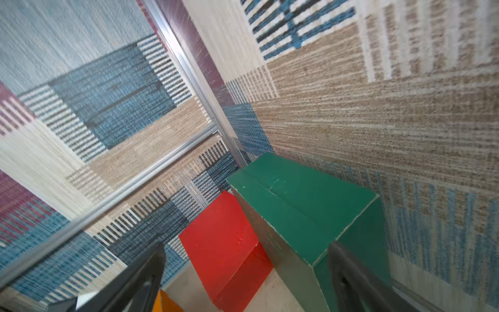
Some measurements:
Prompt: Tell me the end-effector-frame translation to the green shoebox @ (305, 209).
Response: Right by 3.0 in, down by 3.0 in, forward by 4.5 in

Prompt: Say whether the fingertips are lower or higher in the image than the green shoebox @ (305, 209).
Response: Lower

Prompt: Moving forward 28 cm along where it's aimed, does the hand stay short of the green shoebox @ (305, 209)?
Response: Nope

